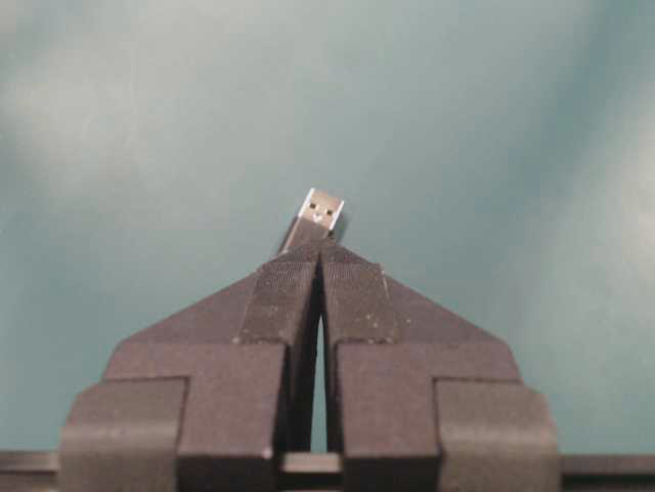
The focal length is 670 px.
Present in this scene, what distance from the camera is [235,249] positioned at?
226 millimetres

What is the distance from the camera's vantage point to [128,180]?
0.768ft

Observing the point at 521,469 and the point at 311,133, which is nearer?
the point at 521,469

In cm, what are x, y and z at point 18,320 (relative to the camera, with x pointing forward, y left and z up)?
(20.6, 9.5, -2.0)

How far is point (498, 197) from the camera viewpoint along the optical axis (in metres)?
0.236

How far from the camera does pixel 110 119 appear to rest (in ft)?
0.785

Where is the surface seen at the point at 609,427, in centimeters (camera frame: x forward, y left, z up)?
(19.1, -8.2, -4.9)

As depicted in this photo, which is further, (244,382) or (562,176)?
(562,176)

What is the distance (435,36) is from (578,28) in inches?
2.03

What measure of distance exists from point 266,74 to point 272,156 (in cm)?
3.1

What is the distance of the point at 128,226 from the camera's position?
8.92 inches

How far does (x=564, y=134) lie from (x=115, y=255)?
0.531 ft

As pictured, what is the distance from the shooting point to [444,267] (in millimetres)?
229

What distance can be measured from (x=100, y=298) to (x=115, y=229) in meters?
0.026

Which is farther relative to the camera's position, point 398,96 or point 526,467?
point 398,96

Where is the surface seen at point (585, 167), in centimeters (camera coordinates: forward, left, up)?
(23.2, -9.1, 3.1)

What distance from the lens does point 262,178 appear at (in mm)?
240

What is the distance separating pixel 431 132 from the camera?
246 millimetres

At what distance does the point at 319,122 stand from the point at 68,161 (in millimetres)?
91

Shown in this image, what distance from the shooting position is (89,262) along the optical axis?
0.218 m

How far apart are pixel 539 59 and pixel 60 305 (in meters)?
0.187
